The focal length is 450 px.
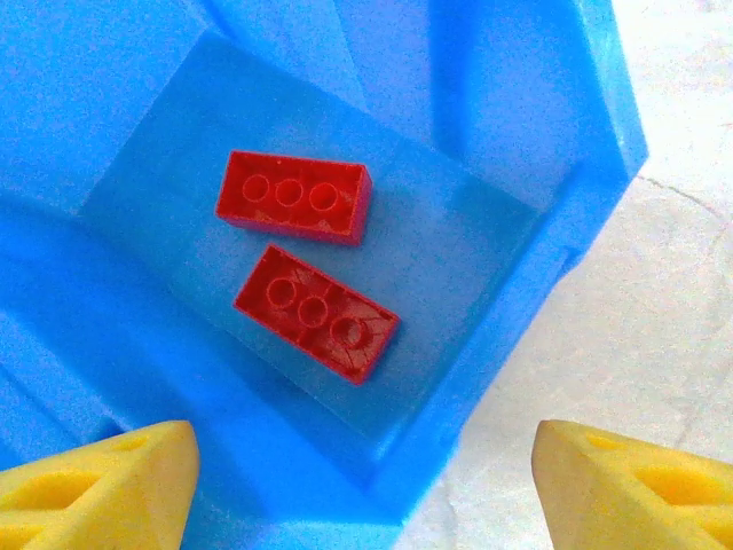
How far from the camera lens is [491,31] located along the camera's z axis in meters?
0.121

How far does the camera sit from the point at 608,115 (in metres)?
0.122

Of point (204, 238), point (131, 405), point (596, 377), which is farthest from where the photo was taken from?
point (204, 238)

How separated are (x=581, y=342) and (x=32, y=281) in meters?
0.202

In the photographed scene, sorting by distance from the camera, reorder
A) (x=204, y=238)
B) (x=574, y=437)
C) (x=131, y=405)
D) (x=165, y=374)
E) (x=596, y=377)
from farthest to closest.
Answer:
(x=204, y=238) > (x=596, y=377) > (x=165, y=374) > (x=131, y=405) > (x=574, y=437)

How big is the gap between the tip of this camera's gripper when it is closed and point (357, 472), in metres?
0.067

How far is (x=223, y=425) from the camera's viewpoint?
0.125 meters

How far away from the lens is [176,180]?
23.5cm

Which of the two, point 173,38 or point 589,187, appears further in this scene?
point 173,38

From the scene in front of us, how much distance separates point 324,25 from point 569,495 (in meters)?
0.172

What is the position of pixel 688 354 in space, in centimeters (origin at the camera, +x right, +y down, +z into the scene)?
(13.2, 3.1, 17.8)

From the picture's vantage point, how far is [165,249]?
23.0cm

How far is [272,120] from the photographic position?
0.753 feet

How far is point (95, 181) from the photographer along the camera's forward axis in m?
0.243

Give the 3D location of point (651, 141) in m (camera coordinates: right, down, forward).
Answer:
(0.127, -0.059, 0.194)

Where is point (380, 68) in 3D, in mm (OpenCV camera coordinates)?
(8, -81, 175)

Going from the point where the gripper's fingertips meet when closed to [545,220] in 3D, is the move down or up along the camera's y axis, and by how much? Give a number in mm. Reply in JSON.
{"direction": "up", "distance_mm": 53}

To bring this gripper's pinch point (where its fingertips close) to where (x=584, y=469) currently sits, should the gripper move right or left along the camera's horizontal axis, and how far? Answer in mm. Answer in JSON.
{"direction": "right", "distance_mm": 36}

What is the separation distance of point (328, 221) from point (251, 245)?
4.7 cm

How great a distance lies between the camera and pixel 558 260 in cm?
14.0

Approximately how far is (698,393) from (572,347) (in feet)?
0.160

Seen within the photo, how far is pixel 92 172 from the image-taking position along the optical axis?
23.9 cm

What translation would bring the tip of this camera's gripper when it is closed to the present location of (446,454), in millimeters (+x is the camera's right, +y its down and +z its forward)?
(25, 19, 44)

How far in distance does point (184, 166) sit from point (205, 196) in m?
0.022

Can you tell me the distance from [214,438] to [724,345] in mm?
192

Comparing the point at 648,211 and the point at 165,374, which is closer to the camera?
the point at 165,374

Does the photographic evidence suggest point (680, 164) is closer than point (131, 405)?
No
